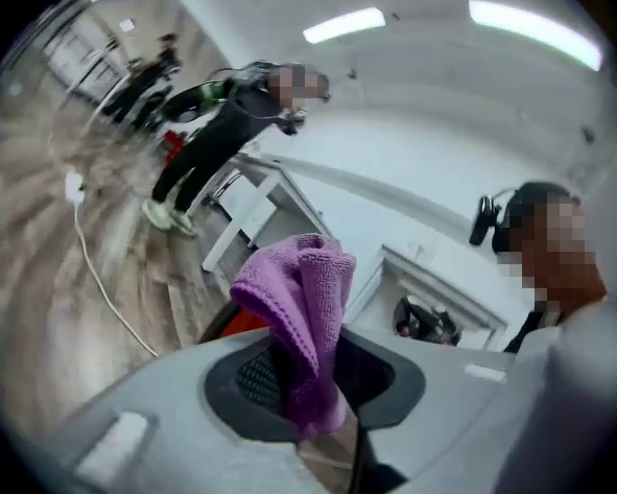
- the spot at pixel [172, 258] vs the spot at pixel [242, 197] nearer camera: the spot at pixel [172, 258]
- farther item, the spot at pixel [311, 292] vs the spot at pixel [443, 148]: the spot at pixel [443, 148]
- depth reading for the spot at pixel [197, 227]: 126.2 cm
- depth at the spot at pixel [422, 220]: 119.5 cm
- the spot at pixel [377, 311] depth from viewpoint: 113.3 cm
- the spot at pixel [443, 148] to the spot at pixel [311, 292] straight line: 213.1 cm
